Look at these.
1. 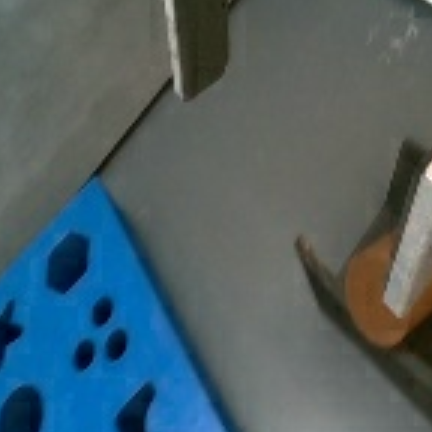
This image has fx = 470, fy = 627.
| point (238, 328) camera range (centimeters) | 35.7 |
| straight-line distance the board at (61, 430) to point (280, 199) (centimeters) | 21.0 |
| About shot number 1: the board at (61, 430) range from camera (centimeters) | 32.3 |
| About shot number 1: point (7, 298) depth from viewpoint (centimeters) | 39.5 |
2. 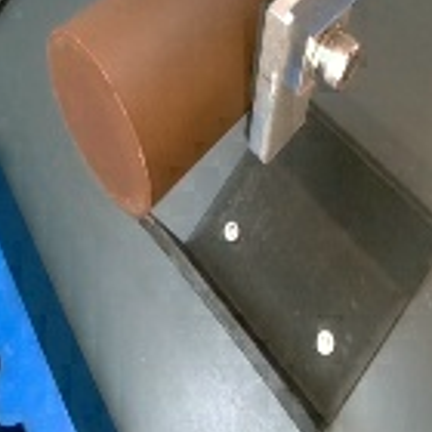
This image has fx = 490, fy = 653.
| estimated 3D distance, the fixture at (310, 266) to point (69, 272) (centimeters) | 17.1 |
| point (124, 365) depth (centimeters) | 32.4 |
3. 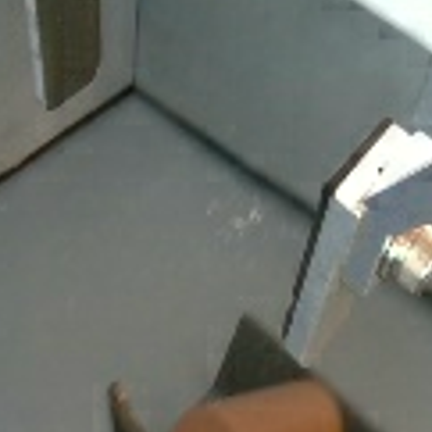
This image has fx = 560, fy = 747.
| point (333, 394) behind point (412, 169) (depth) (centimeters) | 20.6 |
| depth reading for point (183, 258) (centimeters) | 42.4 |
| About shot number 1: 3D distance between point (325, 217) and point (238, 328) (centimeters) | 9.4 |
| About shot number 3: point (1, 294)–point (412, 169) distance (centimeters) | 35.4 |
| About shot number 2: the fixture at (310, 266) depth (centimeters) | 29.9 |
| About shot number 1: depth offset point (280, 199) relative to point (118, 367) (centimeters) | 6.5 |
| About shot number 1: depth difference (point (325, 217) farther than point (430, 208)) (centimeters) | 26.2 |
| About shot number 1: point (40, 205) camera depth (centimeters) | 47.2 |
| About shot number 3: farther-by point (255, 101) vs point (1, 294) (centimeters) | 9.0 |
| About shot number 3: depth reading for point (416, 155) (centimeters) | 10.4 |
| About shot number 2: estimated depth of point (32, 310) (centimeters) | 30.2 |
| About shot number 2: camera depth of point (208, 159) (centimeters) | 33.8 |
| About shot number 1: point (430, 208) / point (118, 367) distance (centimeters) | 26.2 |
